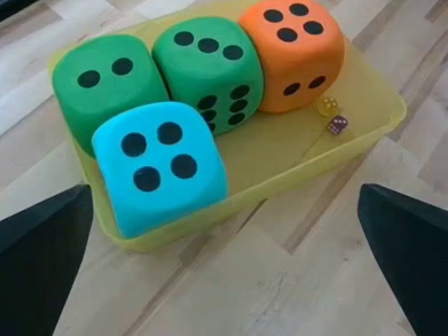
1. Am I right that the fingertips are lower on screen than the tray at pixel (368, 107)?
yes
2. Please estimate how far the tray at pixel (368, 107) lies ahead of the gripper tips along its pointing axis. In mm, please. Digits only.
255
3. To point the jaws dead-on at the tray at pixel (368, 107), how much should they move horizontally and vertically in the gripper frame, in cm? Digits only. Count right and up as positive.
(16.0, -4.5)
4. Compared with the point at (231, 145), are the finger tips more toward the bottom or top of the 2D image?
bottom
